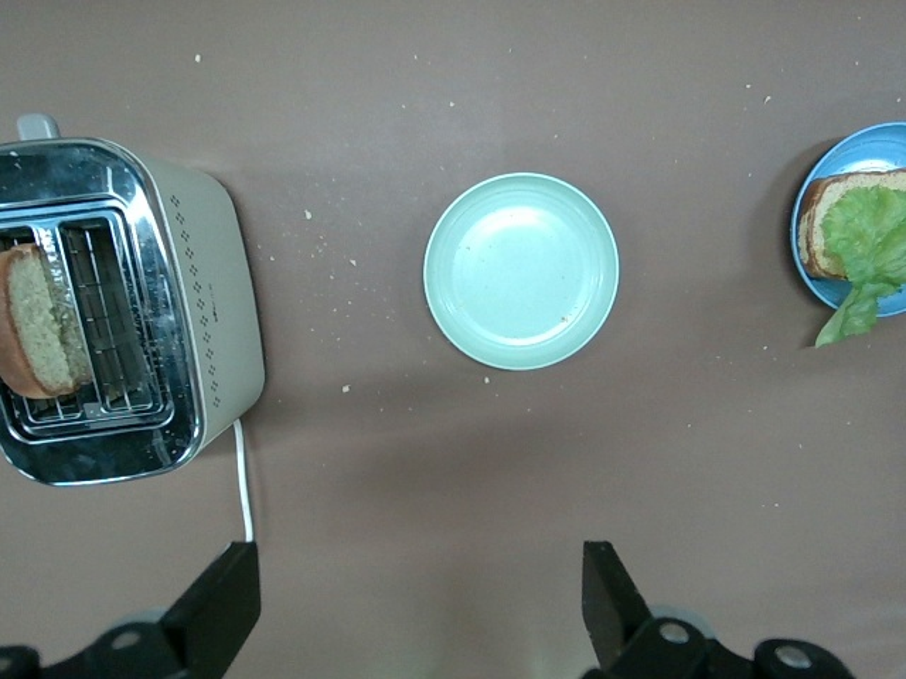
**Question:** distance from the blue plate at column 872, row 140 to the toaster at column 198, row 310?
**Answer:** Approximately 67 cm

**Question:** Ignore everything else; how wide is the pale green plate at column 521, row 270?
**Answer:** Approximately 20 cm

